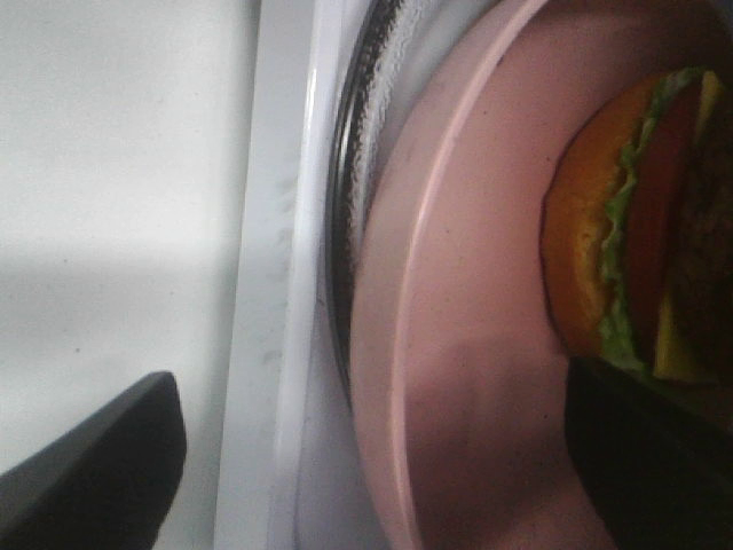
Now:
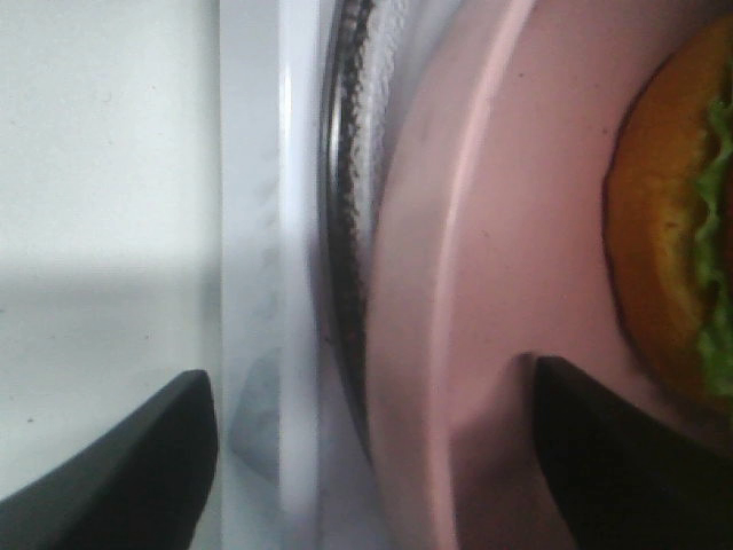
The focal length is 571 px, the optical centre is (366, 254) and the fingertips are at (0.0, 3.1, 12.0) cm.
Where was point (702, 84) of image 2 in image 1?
[621, 130]
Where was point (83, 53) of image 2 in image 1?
[145, 62]
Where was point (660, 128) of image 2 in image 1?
[587, 163]
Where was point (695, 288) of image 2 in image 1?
[599, 284]
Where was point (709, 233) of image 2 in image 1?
[612, 243]
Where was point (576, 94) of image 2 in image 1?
[527, 129]
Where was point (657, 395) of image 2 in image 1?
[571, 369]
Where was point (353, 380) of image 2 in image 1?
[339, 331]
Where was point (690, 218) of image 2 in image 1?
[599, 231]
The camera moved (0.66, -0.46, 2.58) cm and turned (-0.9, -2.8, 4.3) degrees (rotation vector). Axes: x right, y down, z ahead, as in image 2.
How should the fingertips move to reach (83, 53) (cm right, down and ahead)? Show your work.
Same point in image 1: (145, 62)
Lens distortion: small
Without the rotation = (145, 62) rotated by (0.9, 2.8, -4.3) degrees = (162, 71)
Parallax in x = 162 − 83 = 79 px
Pixels from centre = 162 − 366 = -204 px
Depth = (focal length × move right − pixels from centre × move ahead) / parallax = (571 × 0.66 − (-204) × 2.58) / 79 = (376.86 − (-526.32)) / 79 = 903.18 / 79 = 11.4 cm
Right of the camera = (x − centre x) × depth / focal length = (83 − 366) × 11.4 / 571 = -5.7 cm
Down from the camera = (y − centre y) × depth / focal length = (53 − 254) × 11.4 / 571 = -4.0 cm
From the fingertips = (right, down, depth) − fingertips = (-5.7, -4.0, 11.4) − (0.0, 3.1, 12.0) = (-5.7, -7.1, -0.6) cm
Between the fingers? no
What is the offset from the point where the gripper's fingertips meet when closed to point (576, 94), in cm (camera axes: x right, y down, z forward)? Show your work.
Same point in image 1: (527, 129)
Lens distortion: too large to triangulate
Depth ≈ 13.7 cm
Right of the camera = (x − centre x) × depth / focal length = (576 − 366) × 13.7 / 571 = 5.0 cm
Down from the camera = (y − centre y) × depth / focal length = (94 − 254) × 13.7 / 571 = -3.8 cm
From the fingertips = (right, down, depth) − fingertips = (5.0, -3.8, 13.7) − (0.0, 3.1, 12.0) = (5.0, -6.9, 1.7) cm
Between the fingers? no
